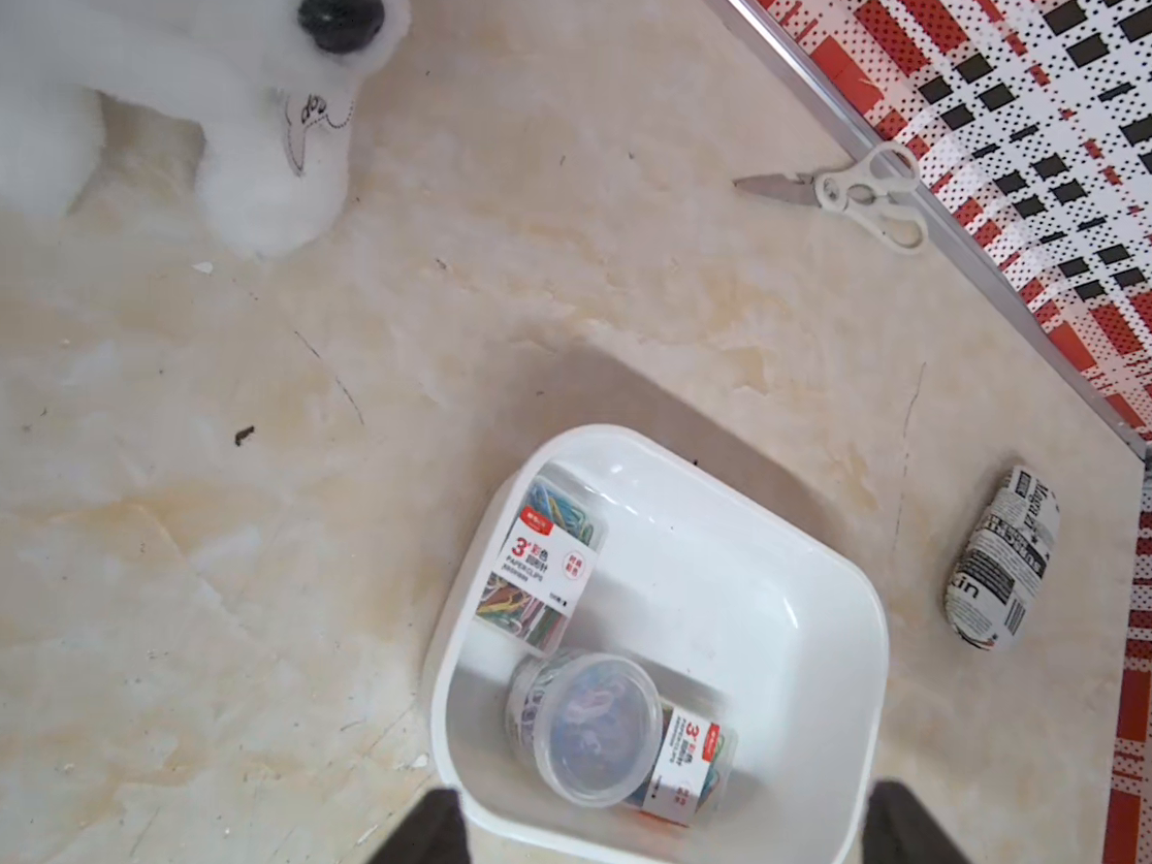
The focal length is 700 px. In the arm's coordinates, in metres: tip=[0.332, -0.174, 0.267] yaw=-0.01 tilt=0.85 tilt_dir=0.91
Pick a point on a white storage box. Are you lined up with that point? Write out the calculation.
White storage box: pixel (744, 612)
Spot straight below the gripper: (324, 642)
Offset right in the image ≈ 0.230 m
Offset up in the image ≈ 0.002 m
Image right, in the arm's axes = (cos(yaw), sin(yaw)) = (cos(-0.01), sin(-0.01)) = (1.000, -0.010)
Image up, in the arm's axes = (-sin(yaw), cos(yaw)) = (0.010, 1.000)
Move = offset right × image right + offset up × image up = 0.230 × (1.000, -0.010) + 0.002 × (0.010, 1.000) = (0.230, 0.000) m
Target = tip + move = (0.332, -0.174) + (0.230, 0.000) = (0.562, -0.174) m
Length of the move = √(0.230² + 0.000²) = 0.230 m
Lined up (within 0.02 m)? 0.230 ≥ 0.02, so no
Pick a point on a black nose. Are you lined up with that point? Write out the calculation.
Black nose: pixel (338, 19)
Spot straight below the gripper: (324, 642)
Offset right in the image ≈ -0.037 m (measured parallel to the ground, though from here the point appears right of the landing spot)
Offset up in the image ≈ 0.158 m
Image right, in the arm's axes = (cos(yaw), sin(yaw)) = (cos(-0.01), sin(-0.01)) = (1.000, -0.010)
Image up, in the arm's axes = (-sin(yaw), cos(yaw)) = (0.010, 1.000)
Move = offset right × image right + offset up × image up = -0.037 × (1.000, -0.010) + 0.158 × (0.010, 1.000) = (-0.035, 0.158) m
Target = tip + move = (0.332, -0.174) + (-0.035, 0.158) = (0.297, -0.016) m
Length of the move = √((-0.035)² + 0.158²) = 0.162 m
Lined up (within 0.02 m)? 0.162 ≥ 0.02, so no
